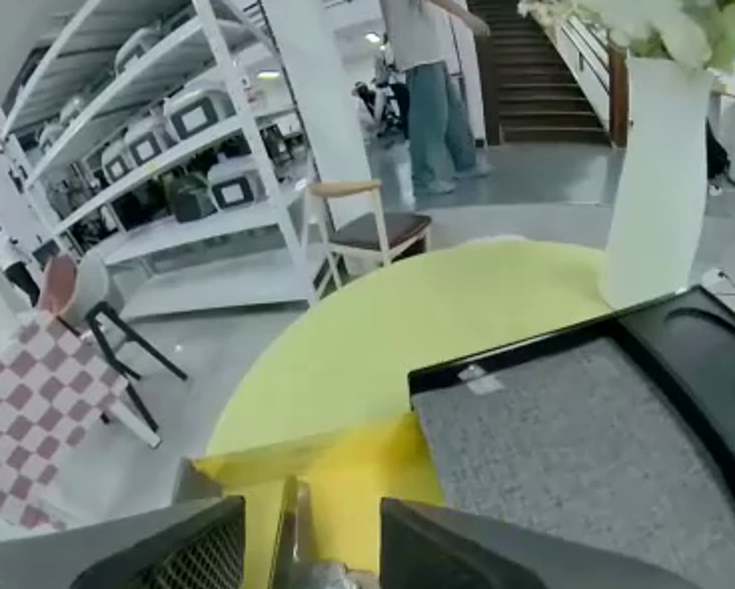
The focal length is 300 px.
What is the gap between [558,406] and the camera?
16.2cm

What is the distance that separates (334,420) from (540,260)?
0.361m

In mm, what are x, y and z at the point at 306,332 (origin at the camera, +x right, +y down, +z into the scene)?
(-78, 48, 383)

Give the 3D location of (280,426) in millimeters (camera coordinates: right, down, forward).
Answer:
(-84, 129, 269)

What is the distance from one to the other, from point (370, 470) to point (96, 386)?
1.265 m

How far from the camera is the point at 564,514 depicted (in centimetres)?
10.9

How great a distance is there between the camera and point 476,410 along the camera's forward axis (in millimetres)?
172

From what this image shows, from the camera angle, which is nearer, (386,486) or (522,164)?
(386,486)

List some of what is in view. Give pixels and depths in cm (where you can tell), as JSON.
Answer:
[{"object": "round yellow table", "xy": [470, 316], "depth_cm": 35.5}, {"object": "grey mat", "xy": [608, 434]}, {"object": "yellow container", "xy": [340, 474], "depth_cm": 20.5}]

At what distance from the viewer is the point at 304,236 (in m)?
1.579

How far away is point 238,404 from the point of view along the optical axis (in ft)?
0.984

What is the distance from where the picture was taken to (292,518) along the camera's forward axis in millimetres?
175

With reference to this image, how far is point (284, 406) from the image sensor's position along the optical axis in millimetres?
290

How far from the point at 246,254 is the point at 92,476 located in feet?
6.335

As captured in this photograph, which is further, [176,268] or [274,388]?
[176,268]

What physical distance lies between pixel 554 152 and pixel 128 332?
3.644 meters

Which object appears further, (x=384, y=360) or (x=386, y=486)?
(x=384, y=360)

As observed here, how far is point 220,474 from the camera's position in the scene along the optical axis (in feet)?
0.636
